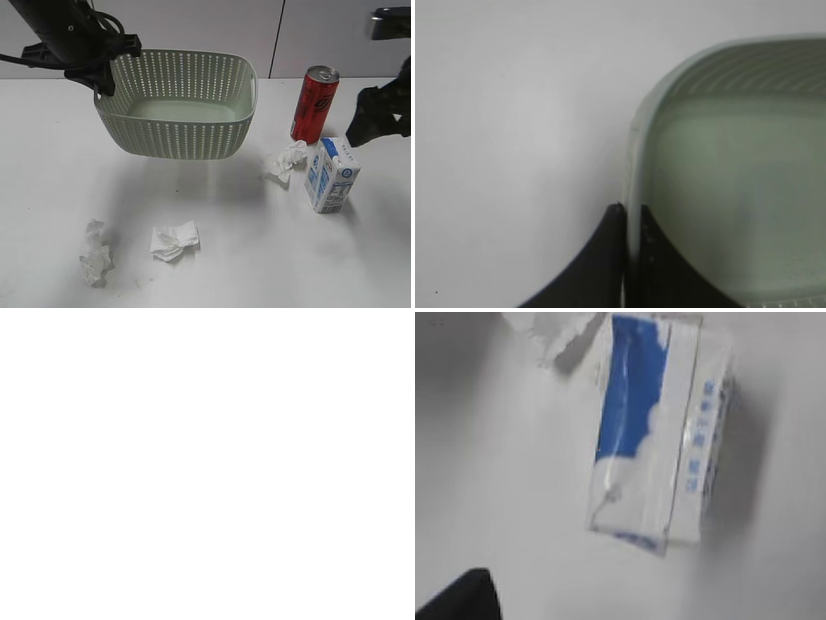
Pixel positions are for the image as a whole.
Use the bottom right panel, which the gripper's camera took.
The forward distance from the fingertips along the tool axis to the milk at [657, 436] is 6.8 cm.
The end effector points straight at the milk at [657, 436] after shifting 0.4 cm to the left and 1.3 cm up.
